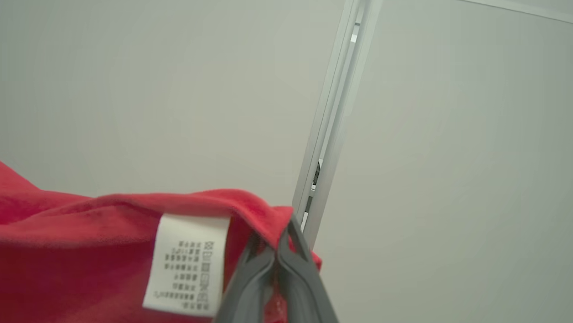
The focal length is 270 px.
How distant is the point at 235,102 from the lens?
2.231ft

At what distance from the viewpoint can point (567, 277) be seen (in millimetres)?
530

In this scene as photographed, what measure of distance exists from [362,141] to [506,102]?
11.80 inches

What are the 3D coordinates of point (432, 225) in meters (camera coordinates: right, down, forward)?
(0.311, 0.137, 0.584)

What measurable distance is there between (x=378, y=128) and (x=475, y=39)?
0.883 feet

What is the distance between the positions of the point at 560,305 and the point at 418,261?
29.0 centimetres

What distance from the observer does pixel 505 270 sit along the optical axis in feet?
1.805

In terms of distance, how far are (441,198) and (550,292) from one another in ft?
0.936

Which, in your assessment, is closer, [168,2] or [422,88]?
[422,88]

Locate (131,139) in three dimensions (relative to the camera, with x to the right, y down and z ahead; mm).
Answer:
(-400, -58, 697)

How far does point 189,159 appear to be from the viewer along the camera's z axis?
2.212 feet

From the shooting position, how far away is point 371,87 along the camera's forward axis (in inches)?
25.20

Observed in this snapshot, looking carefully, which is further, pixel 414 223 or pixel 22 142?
pixel 22 142

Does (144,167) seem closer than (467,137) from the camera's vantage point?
No

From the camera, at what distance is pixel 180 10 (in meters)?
0.728

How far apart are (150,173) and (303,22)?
0.523 metres

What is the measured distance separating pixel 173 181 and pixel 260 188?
0.727 ft

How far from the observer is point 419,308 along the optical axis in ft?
1.850

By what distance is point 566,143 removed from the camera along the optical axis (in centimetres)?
56.3

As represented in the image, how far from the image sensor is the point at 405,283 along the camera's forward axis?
0.576 m

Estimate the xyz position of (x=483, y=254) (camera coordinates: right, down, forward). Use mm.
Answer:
(410, 193, 561)
